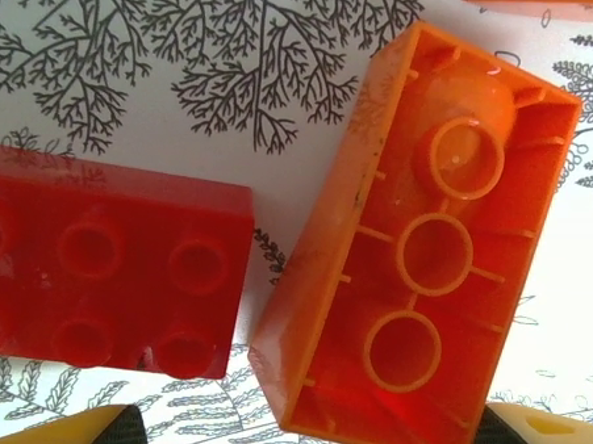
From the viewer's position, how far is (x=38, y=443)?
74 mm

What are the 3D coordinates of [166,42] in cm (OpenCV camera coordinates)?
(-2.3, -3.1, 9.0)

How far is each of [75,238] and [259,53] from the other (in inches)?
1.75

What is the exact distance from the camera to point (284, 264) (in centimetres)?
10.6

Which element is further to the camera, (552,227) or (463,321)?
(552,227)

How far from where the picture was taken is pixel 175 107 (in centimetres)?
9.3

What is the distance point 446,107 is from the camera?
0.082 m

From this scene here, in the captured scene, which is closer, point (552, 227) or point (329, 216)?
point (329, 216)

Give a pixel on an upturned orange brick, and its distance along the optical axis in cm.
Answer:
(418, 246), 8.4 cm

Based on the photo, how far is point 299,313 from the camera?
0.085 meters

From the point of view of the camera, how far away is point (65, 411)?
0.111m

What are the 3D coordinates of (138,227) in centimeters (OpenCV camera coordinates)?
(-2.5, 0.1, 8.0)

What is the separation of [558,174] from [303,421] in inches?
2.24

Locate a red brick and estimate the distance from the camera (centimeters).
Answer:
[58,272], 8.1 centimeters

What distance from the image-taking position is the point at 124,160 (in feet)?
0.313

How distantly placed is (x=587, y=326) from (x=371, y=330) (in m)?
0.071

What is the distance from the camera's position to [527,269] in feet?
0.268

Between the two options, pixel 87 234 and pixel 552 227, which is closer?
pixel 87 234
